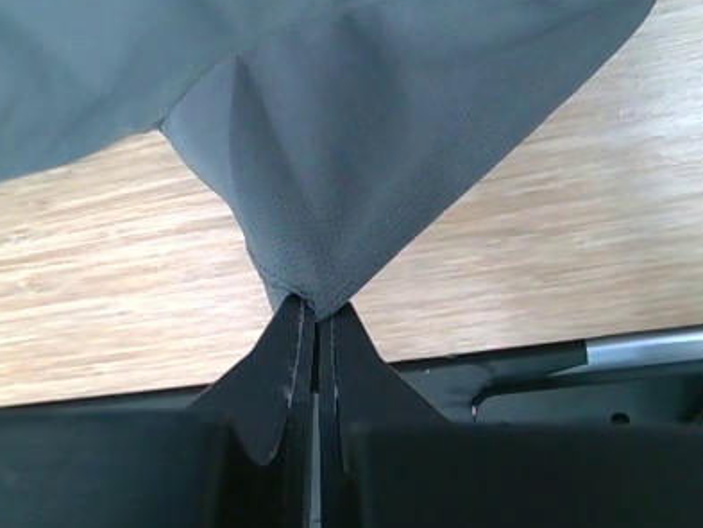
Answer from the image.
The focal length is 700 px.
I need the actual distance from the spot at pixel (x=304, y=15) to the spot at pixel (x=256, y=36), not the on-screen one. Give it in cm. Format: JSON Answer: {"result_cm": 1.9}
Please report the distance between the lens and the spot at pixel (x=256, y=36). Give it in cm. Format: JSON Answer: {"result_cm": 25.0}
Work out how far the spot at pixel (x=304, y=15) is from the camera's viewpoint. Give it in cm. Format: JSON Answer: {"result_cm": 24.5}
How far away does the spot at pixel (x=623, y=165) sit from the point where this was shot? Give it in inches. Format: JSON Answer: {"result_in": 9.4}
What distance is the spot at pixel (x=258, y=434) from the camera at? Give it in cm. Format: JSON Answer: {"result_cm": 7.9}
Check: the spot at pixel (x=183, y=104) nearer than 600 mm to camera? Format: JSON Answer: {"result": true}
